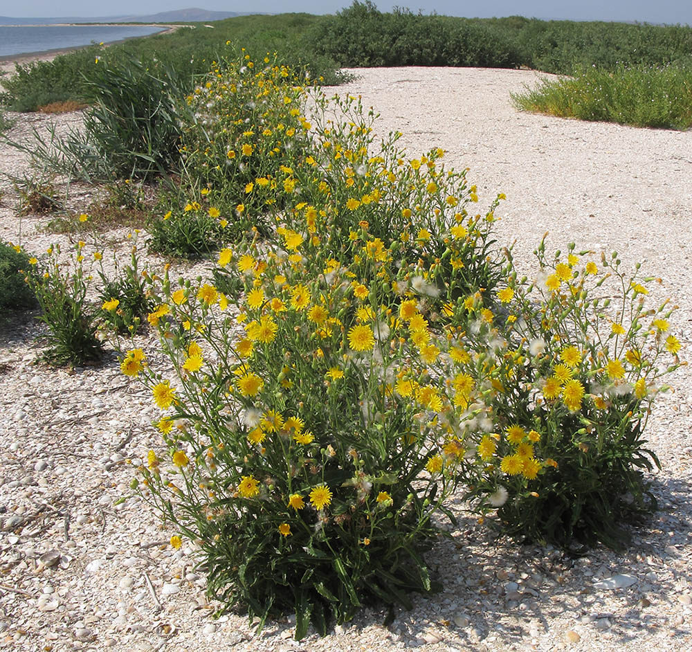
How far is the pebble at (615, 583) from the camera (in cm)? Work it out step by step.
Edges: (593, 584), (636, 580)
Actual size ~ 14.2 cm
Size in the image = sqrt((636 - 593)**2 + (584 - 580)**2) = 43 px
Focal length ~ 620 px
Distance = focal length * actual size / size in the image = 620 * 14.2 / 43 = 204.7 cm
